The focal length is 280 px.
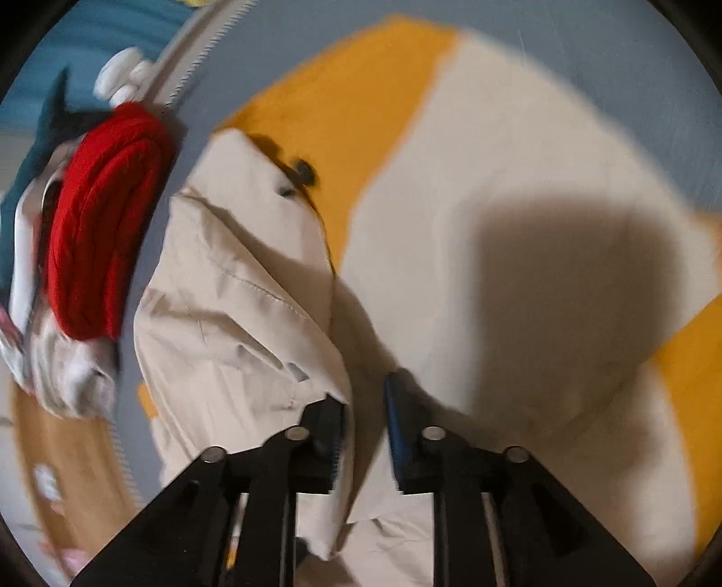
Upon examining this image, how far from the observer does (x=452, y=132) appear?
0.386ft

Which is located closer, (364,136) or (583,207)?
(583,207)

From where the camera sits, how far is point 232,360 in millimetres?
164

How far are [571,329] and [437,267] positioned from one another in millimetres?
66

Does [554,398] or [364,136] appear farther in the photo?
[364,136]

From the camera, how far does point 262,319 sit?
0.136 m

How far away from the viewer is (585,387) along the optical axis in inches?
3.32

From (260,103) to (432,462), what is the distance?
282 mm

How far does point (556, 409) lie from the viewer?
3.55 inches

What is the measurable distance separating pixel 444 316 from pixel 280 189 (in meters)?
0.121

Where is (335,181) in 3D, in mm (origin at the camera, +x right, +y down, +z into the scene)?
(-16, -74, 152)

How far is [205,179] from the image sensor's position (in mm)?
186

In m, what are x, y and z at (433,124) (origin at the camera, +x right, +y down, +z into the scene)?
(0.038, -0.098, 0.123)

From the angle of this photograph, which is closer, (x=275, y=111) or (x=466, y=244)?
(x=466, y=244)

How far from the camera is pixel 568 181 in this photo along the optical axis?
88mm

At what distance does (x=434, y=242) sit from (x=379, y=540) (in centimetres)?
17.3

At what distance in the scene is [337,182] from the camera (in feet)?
0.498

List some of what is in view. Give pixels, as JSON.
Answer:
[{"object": "rolled red garment", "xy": [99, 226]}]
